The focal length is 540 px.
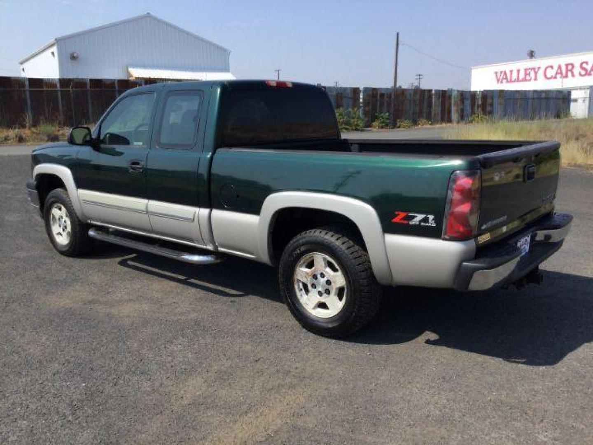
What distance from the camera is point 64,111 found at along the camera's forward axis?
86.0ft

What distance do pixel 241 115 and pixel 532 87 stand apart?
58532 mm

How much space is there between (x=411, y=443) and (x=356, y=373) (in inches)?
31.1

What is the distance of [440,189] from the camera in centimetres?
334

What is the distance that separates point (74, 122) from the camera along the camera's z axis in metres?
26.4

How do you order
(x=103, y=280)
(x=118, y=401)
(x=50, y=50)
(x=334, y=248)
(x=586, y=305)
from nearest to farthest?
(x=118, y=401) < (x=334, y=248) < (x=586, y=305) < (x=103, y=280) < (x=50, y=50)

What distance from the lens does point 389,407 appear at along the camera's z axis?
3150 millimetres

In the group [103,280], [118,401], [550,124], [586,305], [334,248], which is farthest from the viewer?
[550,124]

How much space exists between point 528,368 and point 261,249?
6.96 feet

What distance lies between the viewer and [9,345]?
401 centimetres

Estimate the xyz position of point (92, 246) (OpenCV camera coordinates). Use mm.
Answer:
(-2369, 275, 6305)

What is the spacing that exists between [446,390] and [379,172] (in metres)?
1.43

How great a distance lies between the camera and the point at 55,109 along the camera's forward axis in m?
25.9

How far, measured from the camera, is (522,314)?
4469mm

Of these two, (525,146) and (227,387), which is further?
(525,146)

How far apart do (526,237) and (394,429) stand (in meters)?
1.84

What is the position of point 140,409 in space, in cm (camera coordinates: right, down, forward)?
(-91, 109, 316)

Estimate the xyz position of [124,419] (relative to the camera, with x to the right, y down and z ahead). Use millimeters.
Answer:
(-971, 1110, 3053)

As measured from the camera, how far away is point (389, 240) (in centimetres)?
361

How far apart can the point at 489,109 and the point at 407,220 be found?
1386 inches

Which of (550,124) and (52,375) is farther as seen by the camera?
(550,124)

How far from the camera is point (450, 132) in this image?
18297 mm
